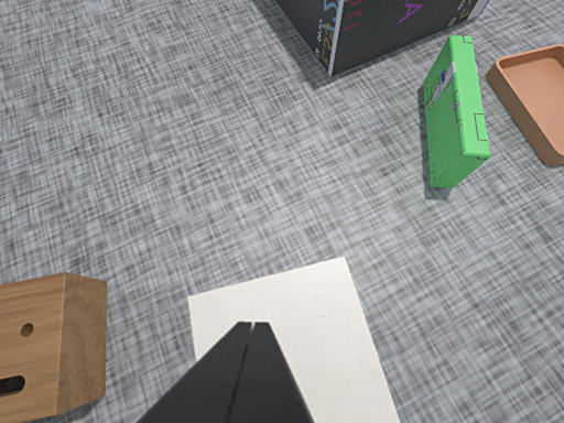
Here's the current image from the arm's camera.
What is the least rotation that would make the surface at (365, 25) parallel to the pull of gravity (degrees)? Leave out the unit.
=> 0
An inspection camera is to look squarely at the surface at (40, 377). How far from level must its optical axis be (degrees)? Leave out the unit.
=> 90
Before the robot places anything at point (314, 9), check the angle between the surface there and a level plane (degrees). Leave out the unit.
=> 90
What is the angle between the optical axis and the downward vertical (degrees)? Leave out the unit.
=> 21
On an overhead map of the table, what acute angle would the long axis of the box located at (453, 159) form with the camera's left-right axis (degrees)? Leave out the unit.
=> 84
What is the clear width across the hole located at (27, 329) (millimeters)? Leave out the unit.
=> 5
